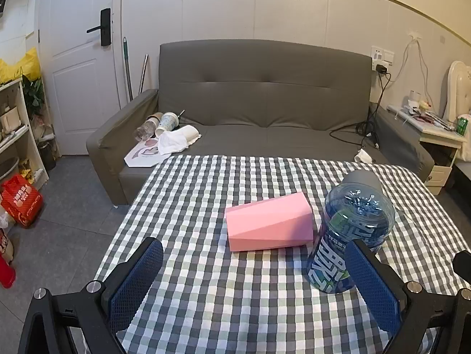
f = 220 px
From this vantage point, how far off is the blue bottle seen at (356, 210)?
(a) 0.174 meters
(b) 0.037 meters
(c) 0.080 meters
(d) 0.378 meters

(a) 0.174 meters

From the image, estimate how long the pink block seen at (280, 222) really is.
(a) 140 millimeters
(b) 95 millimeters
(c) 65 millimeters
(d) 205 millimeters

(b) 95 millimeters

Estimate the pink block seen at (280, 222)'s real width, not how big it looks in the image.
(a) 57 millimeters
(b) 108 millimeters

(a) 57 millimeters

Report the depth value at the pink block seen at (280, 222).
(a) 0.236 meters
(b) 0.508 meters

(a) 0.236 meters

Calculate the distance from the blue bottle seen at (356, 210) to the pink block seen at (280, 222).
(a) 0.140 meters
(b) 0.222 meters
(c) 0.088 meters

(c) 0.088 meters

